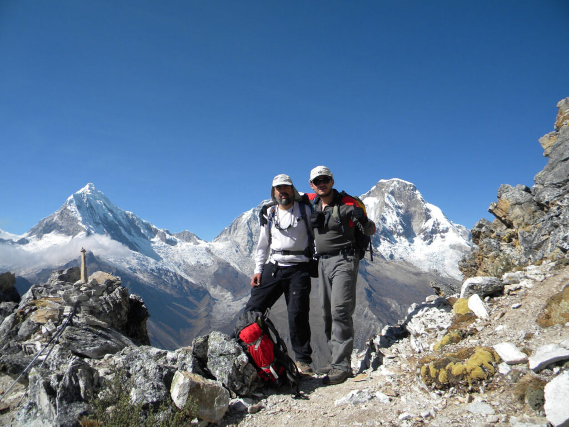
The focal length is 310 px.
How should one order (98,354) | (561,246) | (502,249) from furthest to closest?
(502,249)
(561,246)
(98,354)

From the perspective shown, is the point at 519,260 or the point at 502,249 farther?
the point at 502,249

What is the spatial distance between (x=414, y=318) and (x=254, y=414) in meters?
5.27

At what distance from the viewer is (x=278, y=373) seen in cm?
595

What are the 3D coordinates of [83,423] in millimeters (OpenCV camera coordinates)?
(-2901, 3038, 4492)

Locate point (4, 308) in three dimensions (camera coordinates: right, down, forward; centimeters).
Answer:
(-1082, 368, 1202)

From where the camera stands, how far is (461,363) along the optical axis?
5004mm

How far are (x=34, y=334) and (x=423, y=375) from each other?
10367mm

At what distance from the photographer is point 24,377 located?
6.77 metres

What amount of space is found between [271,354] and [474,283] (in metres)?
5.52

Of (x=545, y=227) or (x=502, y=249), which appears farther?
(x=502, y=249)

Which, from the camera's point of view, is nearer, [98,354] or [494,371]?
[494,371]

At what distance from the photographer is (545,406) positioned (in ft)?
11.9

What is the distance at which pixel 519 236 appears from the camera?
44.1 ft

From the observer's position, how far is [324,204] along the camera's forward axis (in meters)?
7.13

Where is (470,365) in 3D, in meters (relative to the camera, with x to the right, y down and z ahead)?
(2.91, 2.38, 4.86)

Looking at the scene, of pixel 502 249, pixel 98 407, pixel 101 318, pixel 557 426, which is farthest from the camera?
pixel 502 249

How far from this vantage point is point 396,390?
533 cm

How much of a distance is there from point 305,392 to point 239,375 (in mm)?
1340

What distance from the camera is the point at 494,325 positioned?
6188 mm

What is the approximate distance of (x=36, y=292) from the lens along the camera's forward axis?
12.9 m

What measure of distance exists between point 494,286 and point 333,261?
163 inches

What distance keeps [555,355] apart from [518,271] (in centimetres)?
549
